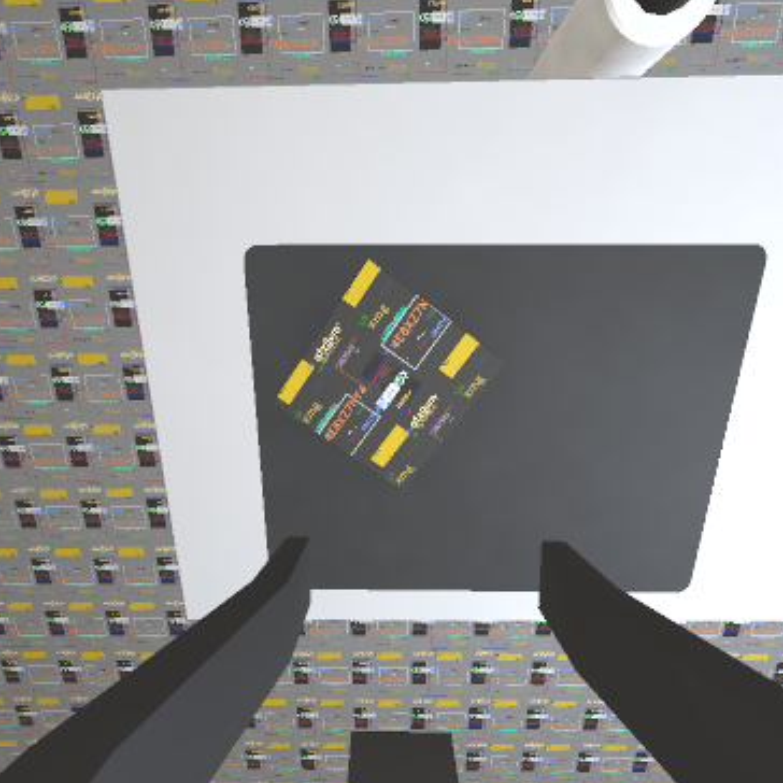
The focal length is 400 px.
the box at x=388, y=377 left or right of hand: left
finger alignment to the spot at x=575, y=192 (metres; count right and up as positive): [0.152, 0.216]
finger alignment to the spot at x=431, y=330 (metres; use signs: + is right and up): [0.025, 0.094]
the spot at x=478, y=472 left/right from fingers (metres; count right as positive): 0.082
